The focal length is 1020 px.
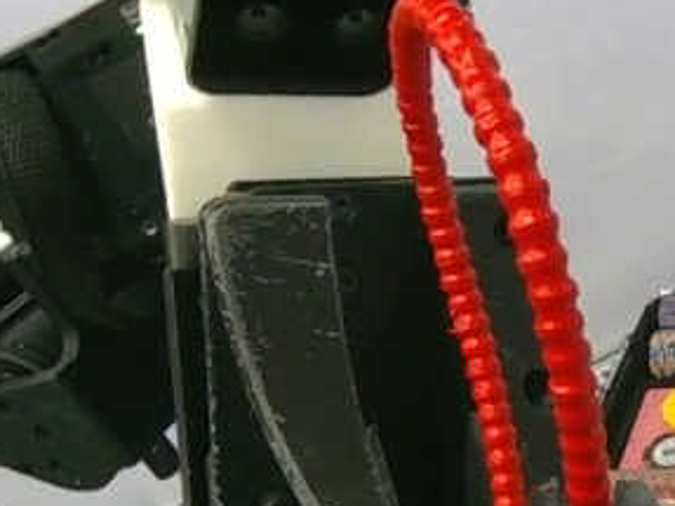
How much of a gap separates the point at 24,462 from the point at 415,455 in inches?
6.58

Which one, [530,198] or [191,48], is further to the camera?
[191,48]

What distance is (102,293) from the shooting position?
0.300 m

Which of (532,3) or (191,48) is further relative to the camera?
(532,3)

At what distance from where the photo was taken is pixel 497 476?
0.152 meters

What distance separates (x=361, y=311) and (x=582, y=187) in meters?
0.637

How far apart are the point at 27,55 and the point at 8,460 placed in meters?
0.135

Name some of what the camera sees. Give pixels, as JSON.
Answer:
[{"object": "ribbed red cable", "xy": [537, 241]}]

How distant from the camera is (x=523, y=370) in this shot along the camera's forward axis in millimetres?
196

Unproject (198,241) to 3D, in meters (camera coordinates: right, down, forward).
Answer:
(-0.024, -0.002, 0.204)

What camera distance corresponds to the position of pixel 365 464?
17.9cm

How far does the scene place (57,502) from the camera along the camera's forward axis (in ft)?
2.748

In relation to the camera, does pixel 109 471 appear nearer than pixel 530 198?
No

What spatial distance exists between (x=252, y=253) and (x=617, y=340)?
0.723 meters

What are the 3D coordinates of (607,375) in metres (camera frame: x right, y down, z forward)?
(0.193, 0.087, 0.714)

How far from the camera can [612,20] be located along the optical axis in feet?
2.522

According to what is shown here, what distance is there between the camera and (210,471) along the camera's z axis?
0.204 metres

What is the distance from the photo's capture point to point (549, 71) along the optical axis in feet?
2.543
